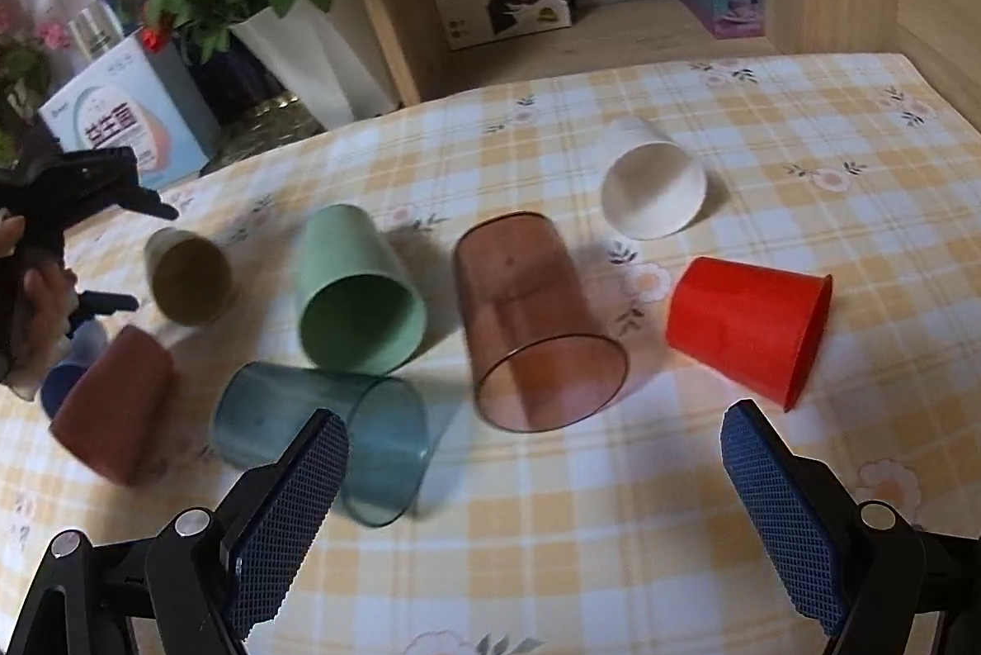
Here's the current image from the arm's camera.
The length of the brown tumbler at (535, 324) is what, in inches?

Probably 4.3 in.

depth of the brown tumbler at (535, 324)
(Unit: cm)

Approximately 20.4 cm.

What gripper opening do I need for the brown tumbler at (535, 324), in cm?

My estimate is 5.7 cm.

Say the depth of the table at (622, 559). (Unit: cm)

Close to 19.2 cm.

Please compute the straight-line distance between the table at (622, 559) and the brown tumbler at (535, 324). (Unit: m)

About 0.108 m.

